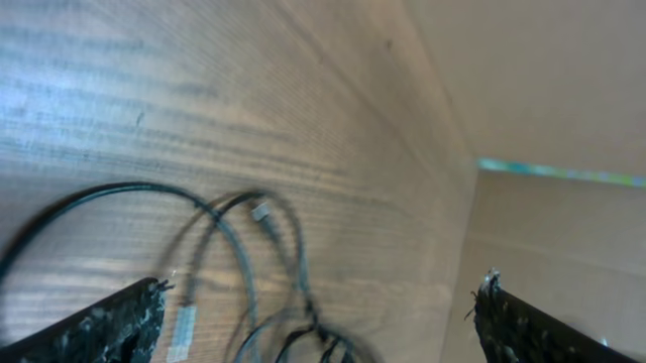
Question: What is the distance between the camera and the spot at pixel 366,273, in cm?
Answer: Approximately 45.4 centimeters

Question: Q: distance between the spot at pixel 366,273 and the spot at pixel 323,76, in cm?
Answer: Approximately 27.4 centimeters

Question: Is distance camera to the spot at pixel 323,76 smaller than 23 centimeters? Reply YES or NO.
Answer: NO

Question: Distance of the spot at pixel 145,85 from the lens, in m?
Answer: Approximately 0.184 meters

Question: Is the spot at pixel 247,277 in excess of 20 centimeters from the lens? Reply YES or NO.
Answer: YES

